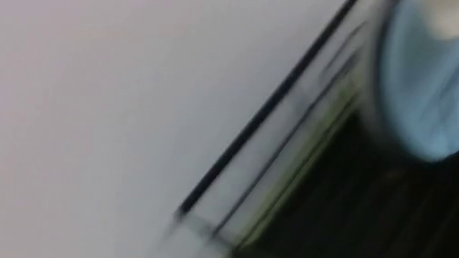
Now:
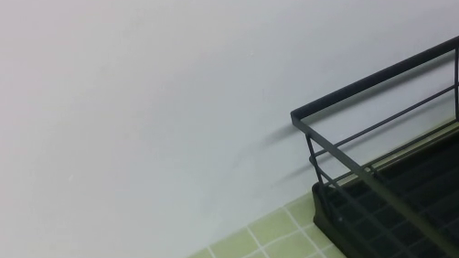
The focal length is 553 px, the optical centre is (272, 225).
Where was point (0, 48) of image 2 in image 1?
out of view
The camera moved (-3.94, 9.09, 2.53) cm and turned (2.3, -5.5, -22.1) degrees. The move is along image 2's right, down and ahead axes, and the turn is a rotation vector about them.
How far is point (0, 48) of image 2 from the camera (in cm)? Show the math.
Match in image 1: out of view, so can't triangulate
Depth by eye ≈ 39.3 cm
